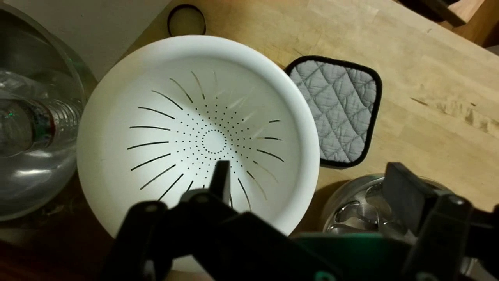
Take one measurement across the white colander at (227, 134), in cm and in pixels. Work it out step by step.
Physical span ≈ 25.5 cm
Opposite edges: (78, 136), (317, 134)
Span in the image = sqrt((317 - 78)^2 + (136 - 134)^2) = 239 px
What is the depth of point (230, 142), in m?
0.460
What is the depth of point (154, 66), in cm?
30.6
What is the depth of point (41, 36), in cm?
33.8
